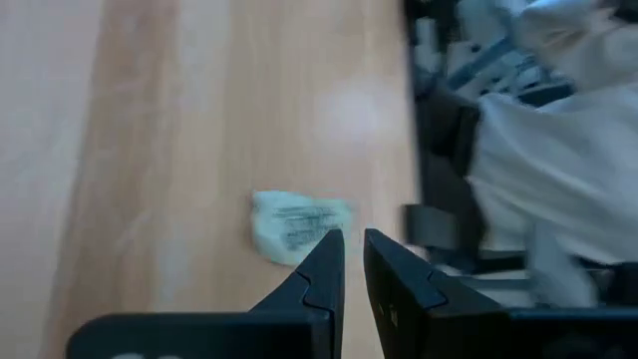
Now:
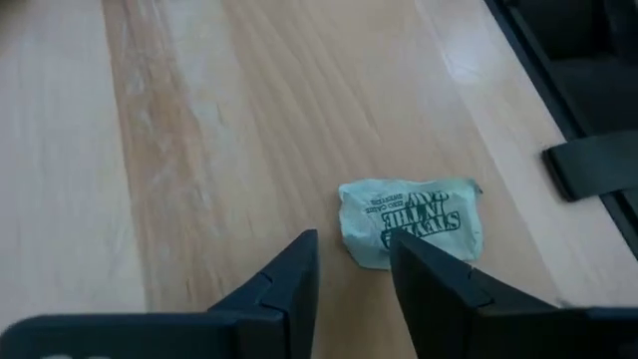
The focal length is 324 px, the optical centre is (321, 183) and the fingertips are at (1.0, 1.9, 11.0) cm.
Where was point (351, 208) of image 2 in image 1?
[264, 213]
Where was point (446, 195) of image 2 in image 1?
[334, 212]
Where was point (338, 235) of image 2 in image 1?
[248, 232]
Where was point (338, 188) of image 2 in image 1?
[253, 194]
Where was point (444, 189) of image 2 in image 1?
[333, 208]
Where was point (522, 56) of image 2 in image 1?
[413, 139]
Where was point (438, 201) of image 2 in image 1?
[328, 216]
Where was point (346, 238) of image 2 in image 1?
[257, 236]
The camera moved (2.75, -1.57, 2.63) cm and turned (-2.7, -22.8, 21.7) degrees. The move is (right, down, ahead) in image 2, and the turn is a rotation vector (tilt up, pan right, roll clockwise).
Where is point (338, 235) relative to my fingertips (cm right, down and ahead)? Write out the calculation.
In image 1: (248, 232)
Lens distortion: small
With the camera's turn undone = (248, 232) rotated by (2.7, 22.8, -21.7) degrees = (396, 216)
Shift in x = 396 - 338 = 58 px
Pixels from centre = 396 - 321 = 75 px
Depth = (focal length * move right - pixels from centre * move ahead) / shift = (324 * 2.75 - 75 * 2.63) / 58 = (891 - 197.25) / 58 = 693.75 / 58 = 12.0 cm
Right of the camera = (x - centre x) * depth / focal length = (338 - 321) * 12.0 / 324 = 0.6 cm
Down from the camera = (y - centre y) * depth / focal length = (235 - 183) * 12.0 / 324 = 1.9 cm
From the fingertips = (right, down, depth) - fingertips = (0.6, 1.9, 12.0) - (1.0, 1.9, 11.0) = (-0.4, 0.0, 1.0) cm
Would the fingertips close on that exact spot? maybe
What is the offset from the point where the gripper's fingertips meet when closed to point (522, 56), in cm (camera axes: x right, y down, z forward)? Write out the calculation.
In image 1: (413, 139)
Lens distortion: small, but the parallax is too slight for a reliable depth
Depth: about 16.3 cm
Right of the camera: about 10.3 cm
Down from the camera: about -6.5 cm
From the fingertips = (right, down, depth) - fingertips = (10.3, -6.5, 16.3) - (1.0, 1.9, 11.0) = (9.3, -8.4, 5.3) cm
Would the fingertips close on that exact spot? no
